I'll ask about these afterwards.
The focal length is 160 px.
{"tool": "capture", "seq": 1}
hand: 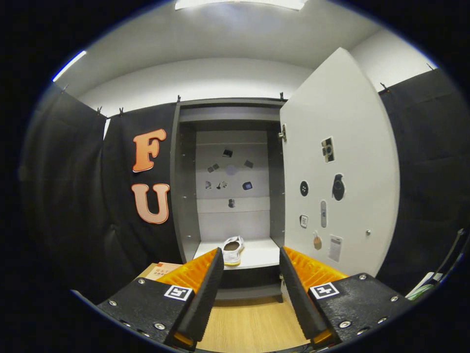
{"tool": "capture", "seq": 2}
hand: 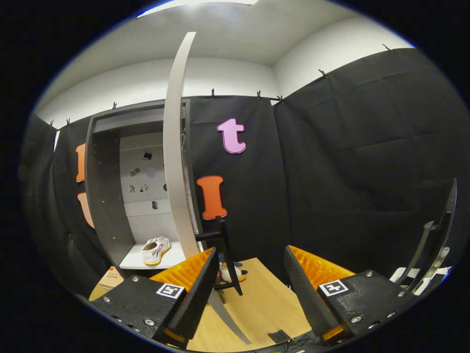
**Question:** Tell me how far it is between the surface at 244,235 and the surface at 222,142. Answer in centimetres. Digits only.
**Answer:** 70.9

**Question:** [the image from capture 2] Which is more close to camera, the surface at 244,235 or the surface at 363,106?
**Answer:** surface at 363,106

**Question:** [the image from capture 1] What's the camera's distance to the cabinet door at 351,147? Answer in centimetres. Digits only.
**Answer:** 19.2

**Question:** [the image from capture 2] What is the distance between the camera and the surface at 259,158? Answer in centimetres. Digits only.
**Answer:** 108.2

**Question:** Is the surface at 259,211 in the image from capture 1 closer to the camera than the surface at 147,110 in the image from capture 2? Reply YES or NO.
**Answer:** NO.

